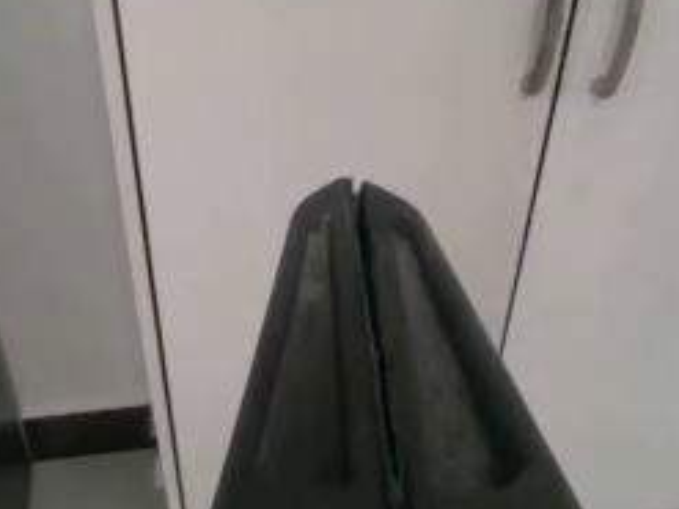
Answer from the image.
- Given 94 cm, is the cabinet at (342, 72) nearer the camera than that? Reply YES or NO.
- YES
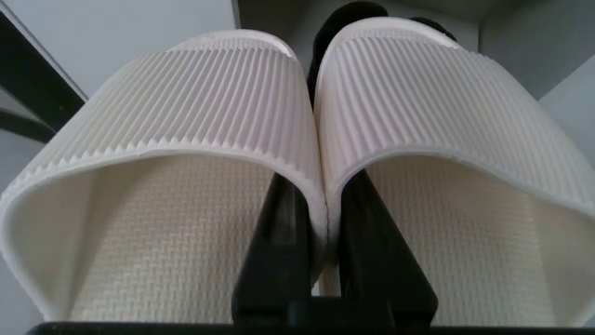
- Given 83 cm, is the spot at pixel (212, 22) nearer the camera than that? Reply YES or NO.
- YES
